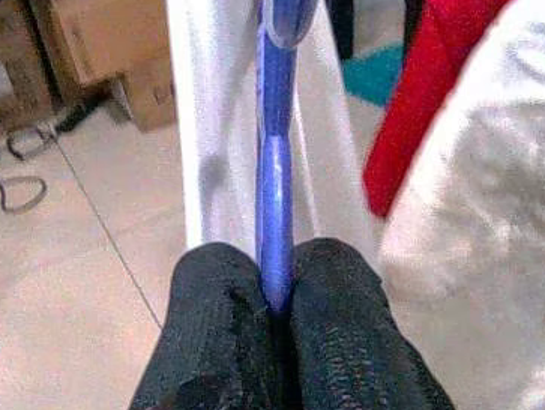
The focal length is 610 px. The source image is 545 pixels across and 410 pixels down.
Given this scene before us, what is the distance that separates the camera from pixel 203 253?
0.086 m

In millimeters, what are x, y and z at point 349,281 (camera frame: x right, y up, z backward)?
(10, -10, -81)

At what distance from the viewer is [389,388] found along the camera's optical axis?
62mm

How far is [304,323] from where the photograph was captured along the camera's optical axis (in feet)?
0.244

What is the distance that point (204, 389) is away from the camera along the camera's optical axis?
0.061m

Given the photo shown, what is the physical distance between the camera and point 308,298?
0.258 ft

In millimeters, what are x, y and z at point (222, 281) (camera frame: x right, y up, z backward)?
(-7, -10, -78)

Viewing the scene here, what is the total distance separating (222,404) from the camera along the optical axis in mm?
60

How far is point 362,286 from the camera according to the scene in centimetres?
8.1

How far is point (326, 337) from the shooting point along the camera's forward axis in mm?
70

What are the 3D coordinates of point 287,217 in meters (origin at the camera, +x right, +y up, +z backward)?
(0.002, -0.002, -0.092)

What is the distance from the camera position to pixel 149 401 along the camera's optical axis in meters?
0.063
